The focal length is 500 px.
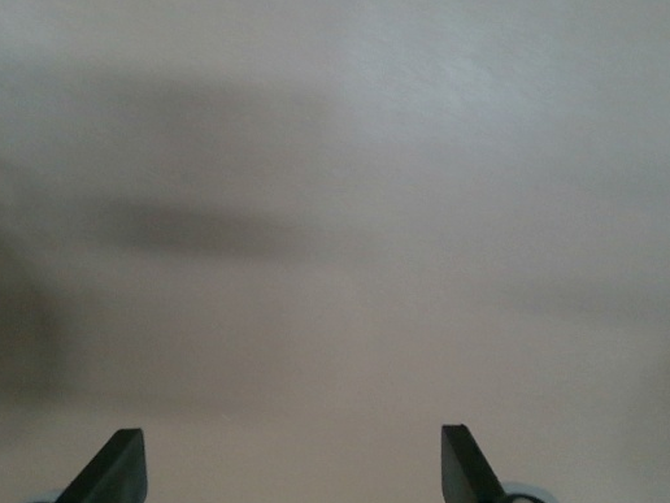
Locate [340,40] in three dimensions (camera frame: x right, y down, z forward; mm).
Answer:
(4, -149, 353)

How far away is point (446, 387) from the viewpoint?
44.6cm

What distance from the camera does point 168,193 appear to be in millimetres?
384

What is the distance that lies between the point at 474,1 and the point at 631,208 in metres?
0.204

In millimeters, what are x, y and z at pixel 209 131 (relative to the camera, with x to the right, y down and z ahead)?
(-93, -89, 371)

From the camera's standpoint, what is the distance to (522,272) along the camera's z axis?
0.415 m

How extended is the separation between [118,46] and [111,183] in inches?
3.94

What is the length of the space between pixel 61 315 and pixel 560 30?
44.5cm

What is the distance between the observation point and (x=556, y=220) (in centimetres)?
40.1

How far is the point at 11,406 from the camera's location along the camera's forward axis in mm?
440

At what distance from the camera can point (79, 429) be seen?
449mm

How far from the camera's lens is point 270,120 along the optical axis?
1.212 ft

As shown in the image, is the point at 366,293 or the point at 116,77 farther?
the point at 366,293

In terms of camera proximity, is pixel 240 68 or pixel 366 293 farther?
pixel 366 293

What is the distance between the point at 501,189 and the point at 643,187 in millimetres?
113

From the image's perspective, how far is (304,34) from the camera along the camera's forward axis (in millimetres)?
351

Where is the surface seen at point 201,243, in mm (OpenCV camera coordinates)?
(-106, -6, 398)

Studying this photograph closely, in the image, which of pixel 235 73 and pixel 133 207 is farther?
pixel 133 207

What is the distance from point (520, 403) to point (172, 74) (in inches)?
15.72

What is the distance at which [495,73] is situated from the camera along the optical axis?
0.364 metres

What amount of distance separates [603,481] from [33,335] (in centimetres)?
54.0
